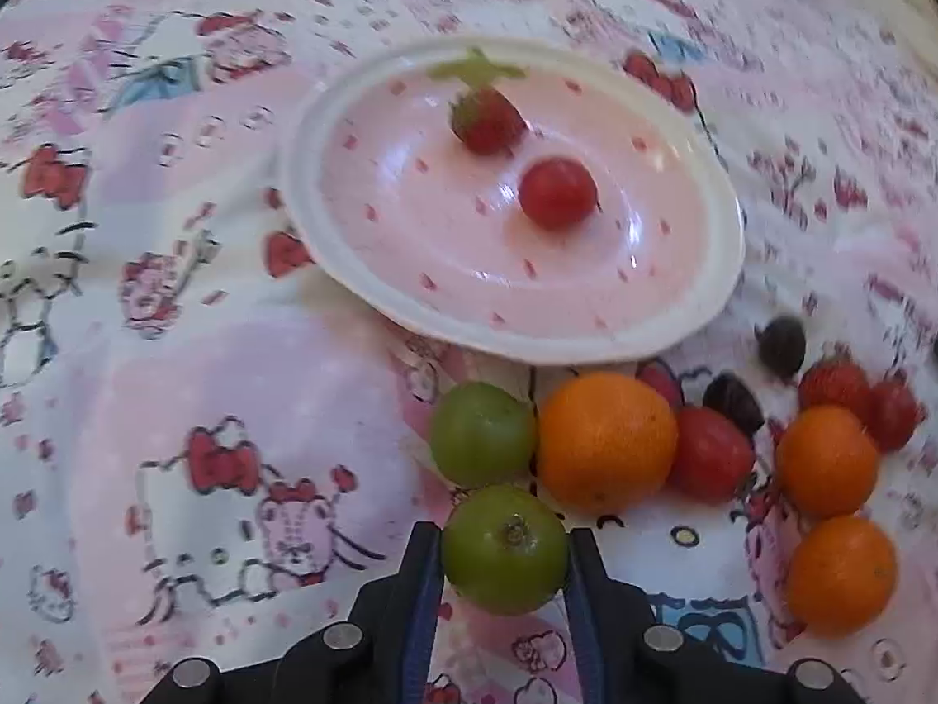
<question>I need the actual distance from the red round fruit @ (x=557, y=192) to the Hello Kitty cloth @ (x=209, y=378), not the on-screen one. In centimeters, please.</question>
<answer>14.5</answer>
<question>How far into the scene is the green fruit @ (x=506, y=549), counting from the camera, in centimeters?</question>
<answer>10.4</answer>
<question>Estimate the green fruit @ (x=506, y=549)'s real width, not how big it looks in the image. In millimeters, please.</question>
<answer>29</answer>
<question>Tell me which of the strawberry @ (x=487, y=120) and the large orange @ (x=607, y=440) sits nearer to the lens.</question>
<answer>large orange</answer>
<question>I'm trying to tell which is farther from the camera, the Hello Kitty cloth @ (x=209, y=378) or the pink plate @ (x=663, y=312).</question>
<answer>pink plate</answer>
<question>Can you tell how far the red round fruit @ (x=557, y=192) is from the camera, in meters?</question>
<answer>0.188</answer>
